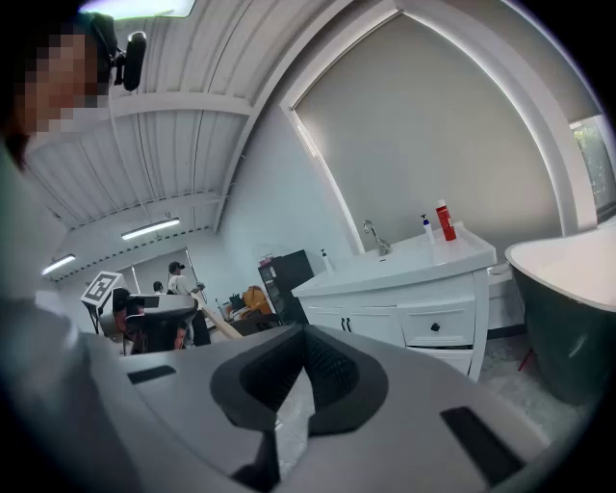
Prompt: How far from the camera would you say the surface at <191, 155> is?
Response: 152.7 cm.

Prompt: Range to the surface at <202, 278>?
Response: 327.5 cm.

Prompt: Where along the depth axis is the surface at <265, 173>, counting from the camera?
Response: 167.0 cm.

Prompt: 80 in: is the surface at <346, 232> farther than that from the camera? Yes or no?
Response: No.

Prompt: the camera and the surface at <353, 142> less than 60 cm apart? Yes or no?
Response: No.

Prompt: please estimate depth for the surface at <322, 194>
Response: 119.9 cm.

